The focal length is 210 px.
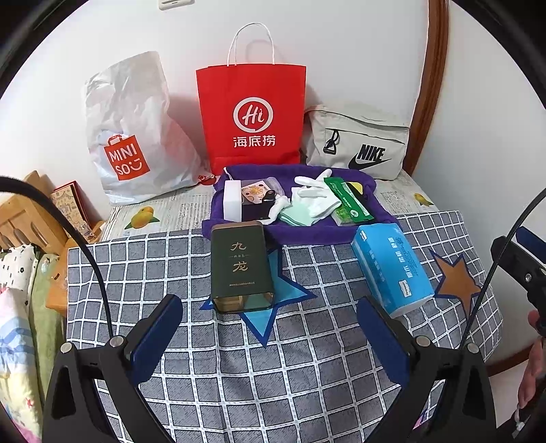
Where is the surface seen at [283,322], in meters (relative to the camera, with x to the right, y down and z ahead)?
(0.021, 0.120, 0.278)

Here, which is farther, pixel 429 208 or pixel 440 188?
pixel 440 188

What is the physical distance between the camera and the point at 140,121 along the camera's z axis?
28.7 centimetres

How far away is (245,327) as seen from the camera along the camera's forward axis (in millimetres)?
272

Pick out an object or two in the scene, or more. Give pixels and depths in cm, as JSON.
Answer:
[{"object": "dark green tin", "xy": [240, 268], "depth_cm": 26.4}, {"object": "mint cloth", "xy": [295, 216], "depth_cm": 39.4}, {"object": "green packet", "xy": [347, 201], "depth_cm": 39.5}, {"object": "blue tissue pack", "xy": [391, 269], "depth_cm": 27.2}, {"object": "grey Nike pouch", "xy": [358, 143], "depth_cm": 45.7}, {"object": "white Miniso plastic bag", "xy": [136, 136], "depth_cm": 29.8}]

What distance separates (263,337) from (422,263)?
13.55 inches

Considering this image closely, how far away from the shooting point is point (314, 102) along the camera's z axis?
1.678ft

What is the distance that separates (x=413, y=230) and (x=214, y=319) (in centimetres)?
44.3

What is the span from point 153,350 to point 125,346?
1.4 centimetres

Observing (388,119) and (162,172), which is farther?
(388,119)

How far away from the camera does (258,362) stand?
0.237m

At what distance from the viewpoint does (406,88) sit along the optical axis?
0.470 metres

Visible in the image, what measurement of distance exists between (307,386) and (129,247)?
373 millimetres

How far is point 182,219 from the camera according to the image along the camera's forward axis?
406 millimetres

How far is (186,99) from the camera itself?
44.1 cm

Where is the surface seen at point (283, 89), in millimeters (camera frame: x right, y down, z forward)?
(30, -307, 356)

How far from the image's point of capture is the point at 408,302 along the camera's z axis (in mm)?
236
